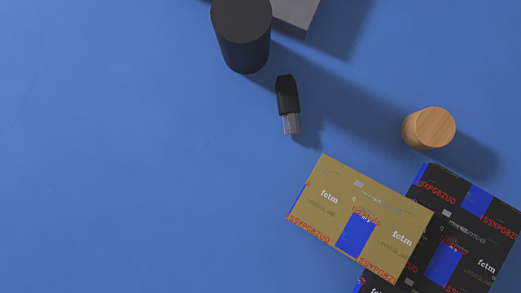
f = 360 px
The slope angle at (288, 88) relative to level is 1°.
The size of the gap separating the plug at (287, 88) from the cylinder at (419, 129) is 8 cm.
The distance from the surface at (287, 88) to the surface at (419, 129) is 10 cm.
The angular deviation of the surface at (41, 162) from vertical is 90°.
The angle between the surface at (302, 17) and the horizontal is 0°.
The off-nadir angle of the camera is 4°.
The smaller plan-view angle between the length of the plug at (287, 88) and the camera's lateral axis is 82°.
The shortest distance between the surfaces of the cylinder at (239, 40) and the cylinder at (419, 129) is 11 cm.
